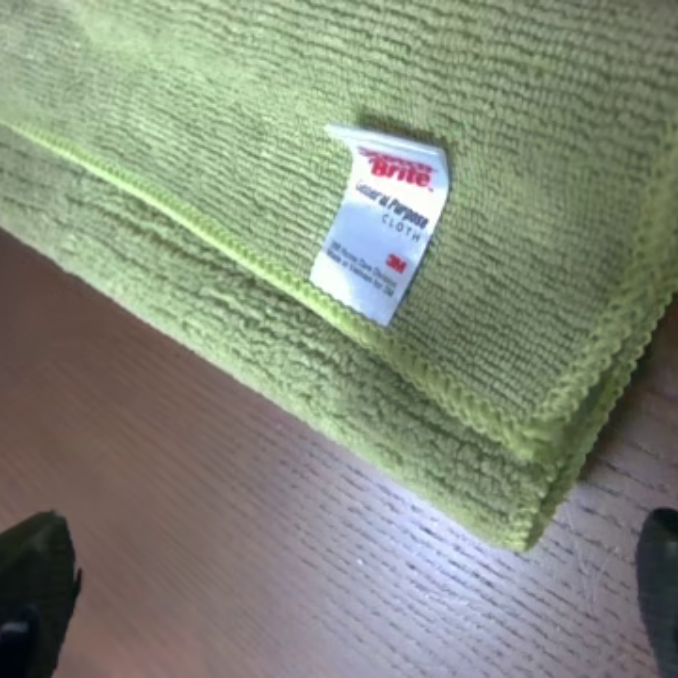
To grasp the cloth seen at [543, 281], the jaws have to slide right.
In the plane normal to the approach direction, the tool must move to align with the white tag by 0 in right and 2 in up.
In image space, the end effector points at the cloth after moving up.
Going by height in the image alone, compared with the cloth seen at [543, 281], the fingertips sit lower.
